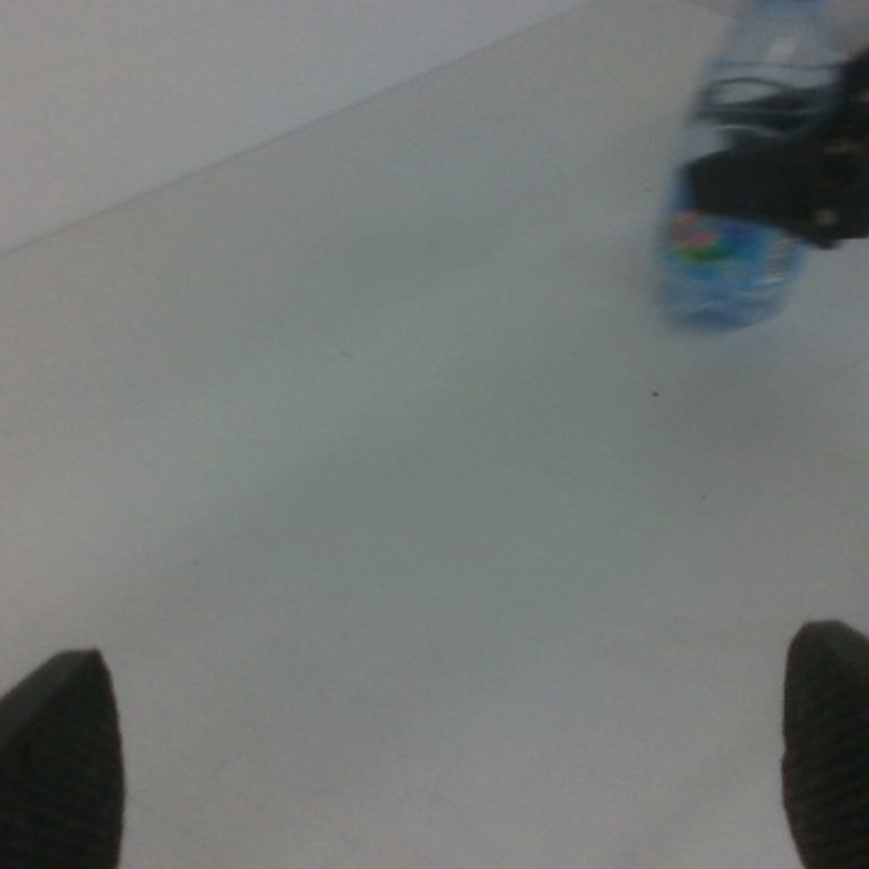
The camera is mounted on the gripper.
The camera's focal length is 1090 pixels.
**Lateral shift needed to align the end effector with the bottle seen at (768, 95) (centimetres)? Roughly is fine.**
14 right

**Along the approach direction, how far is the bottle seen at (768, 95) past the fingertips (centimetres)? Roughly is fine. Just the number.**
36

